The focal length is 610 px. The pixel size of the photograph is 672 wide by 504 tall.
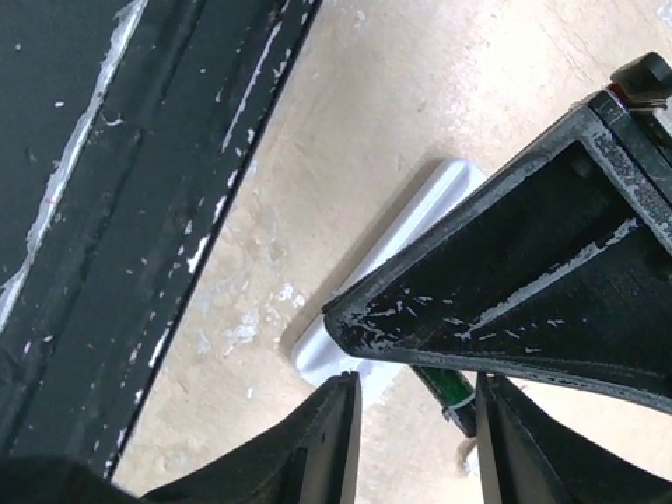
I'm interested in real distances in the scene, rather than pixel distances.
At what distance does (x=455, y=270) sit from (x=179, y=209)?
16.9 cm

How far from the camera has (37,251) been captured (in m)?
0.263

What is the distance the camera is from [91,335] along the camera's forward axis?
0.909ft

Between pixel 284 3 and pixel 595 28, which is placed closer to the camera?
pixel 284 3

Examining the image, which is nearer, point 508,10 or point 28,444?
point 28,444

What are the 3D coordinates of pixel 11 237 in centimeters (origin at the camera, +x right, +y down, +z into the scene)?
(-12.5, -0.6, 25.9)

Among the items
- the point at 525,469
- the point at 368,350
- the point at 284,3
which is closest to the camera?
the point at 525,469

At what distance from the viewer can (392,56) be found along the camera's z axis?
291 millimetres

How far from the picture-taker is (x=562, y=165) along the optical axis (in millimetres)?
120

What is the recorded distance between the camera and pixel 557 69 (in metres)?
0.313

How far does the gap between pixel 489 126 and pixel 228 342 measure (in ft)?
0.554

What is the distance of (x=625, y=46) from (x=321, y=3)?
0.174 m

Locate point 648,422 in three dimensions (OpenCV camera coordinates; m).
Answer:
(0.207, 0.113, 0.377)

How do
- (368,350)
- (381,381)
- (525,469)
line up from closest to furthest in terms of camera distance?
1. (525,469)
2. (368,350)
3. (381,381)

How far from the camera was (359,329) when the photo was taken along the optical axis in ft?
0.496

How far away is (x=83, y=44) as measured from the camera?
0.252 meters

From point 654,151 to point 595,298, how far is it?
3.5cm

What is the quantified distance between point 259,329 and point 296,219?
56 mm

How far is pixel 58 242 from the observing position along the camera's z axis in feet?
0.870

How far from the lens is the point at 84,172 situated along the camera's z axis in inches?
10.34

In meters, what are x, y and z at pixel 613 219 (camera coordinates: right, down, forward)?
(0.057, -0.007, 0.119)

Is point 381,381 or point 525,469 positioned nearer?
point 525,469

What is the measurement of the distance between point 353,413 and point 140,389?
180 mm
